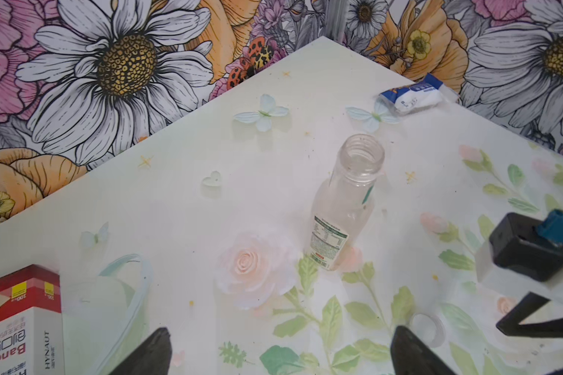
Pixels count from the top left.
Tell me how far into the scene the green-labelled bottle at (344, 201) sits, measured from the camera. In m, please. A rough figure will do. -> 0.25 metres
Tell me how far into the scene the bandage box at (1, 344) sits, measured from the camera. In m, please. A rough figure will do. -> 0.27 metres
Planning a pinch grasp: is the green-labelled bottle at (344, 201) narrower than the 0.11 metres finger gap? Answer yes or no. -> yes
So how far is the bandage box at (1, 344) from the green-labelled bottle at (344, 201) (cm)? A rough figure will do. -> 40 centimetres
